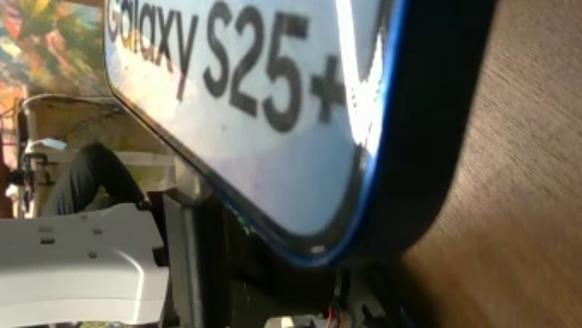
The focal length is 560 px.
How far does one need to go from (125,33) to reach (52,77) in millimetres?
2611

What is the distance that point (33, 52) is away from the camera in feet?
7.69

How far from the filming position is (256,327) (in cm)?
36.2

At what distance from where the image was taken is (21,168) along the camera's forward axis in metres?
1.95

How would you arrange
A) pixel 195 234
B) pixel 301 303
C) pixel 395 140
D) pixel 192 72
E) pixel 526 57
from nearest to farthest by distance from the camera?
pixel 395 140, pixel 192 72, pixel 195 234, pixel 526 57, pixel 301 303

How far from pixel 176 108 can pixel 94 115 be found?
2500 mm

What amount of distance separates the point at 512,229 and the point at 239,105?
1.016 ft

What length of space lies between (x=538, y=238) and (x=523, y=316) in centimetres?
4.4

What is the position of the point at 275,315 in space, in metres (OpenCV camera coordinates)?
(-0.011, 0.101, 0.370)

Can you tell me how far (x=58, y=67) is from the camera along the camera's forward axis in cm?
242.8

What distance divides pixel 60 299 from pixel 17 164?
1973 millimetres

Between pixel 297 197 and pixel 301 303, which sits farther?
pixel 301 303

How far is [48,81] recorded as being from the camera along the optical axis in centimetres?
243.3

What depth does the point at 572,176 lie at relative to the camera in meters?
0.30

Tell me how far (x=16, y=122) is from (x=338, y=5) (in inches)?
98.91

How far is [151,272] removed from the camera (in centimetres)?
30.6

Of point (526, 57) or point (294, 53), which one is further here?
point (526, 57)

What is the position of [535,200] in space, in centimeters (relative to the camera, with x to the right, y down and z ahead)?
(13.0, 2.0, 31.9)

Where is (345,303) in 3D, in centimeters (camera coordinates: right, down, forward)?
(3.7, 9.9, 39.8)

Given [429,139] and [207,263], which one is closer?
[429,139]

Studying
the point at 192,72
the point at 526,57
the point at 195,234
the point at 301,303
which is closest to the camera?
the point at 192,72

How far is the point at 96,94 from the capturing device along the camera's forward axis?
2.53 metres

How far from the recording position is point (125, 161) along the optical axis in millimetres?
2313
